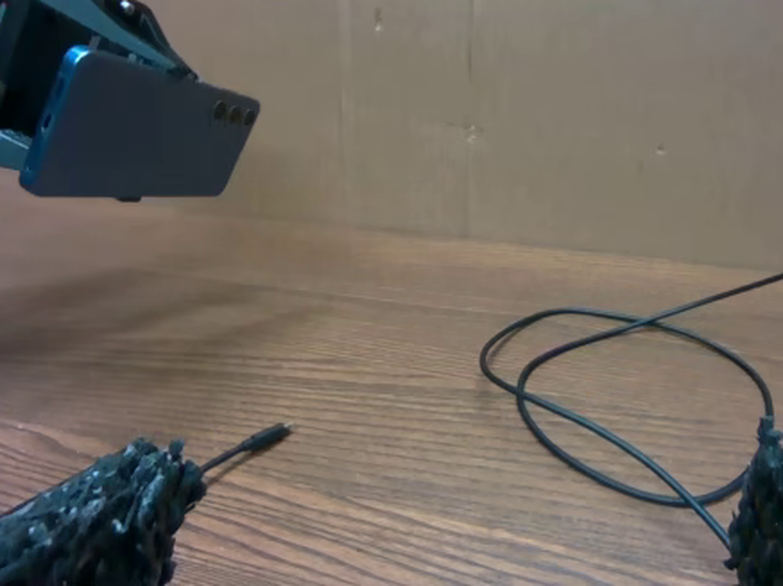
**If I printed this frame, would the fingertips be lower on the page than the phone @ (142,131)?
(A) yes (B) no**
(A)

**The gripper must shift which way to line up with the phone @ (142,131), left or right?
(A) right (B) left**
(B)

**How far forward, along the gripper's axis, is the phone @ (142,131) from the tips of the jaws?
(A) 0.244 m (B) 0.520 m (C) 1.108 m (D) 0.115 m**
(A)

